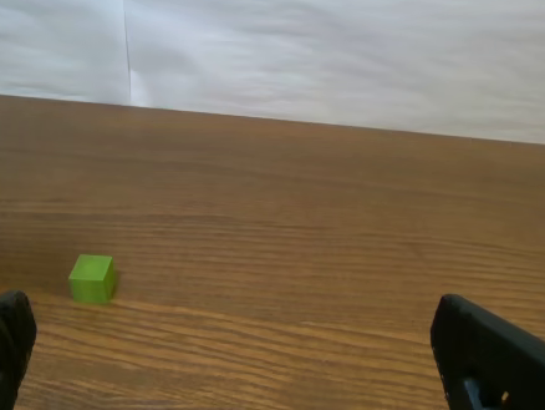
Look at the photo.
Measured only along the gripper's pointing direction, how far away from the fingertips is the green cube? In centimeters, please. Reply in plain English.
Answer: Looks like 16.5 centimetres.
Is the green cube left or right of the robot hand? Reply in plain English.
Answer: Going by the photo, left.
